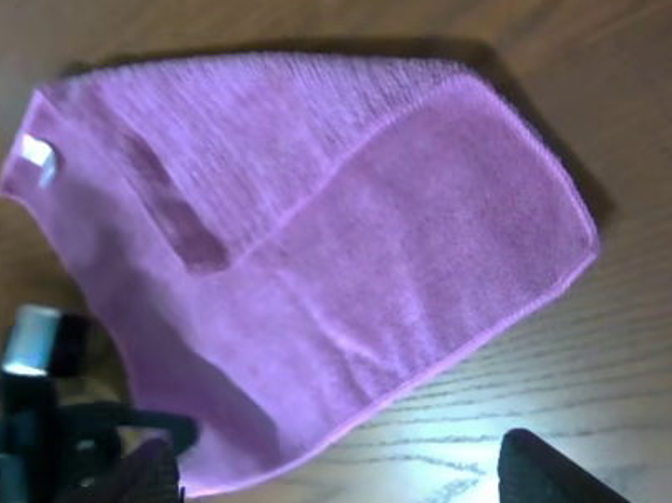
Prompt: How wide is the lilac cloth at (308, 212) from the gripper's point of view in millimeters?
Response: Approximately 209 millimetres.

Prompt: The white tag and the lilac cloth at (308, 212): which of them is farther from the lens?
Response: The white tag.

